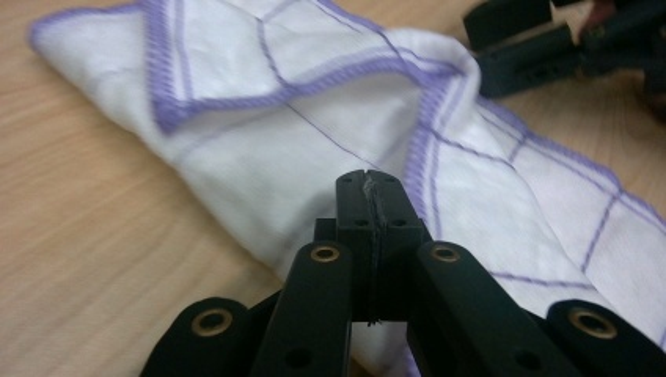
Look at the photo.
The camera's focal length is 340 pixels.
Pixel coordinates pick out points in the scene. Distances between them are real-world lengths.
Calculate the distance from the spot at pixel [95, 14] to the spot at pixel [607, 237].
Around 22.5 cm, point to point.
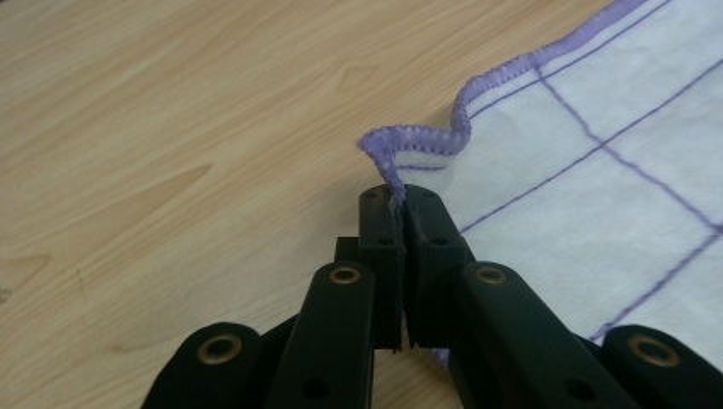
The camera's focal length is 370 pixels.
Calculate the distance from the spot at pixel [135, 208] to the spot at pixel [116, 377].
Around 6.4 cm, point to point.
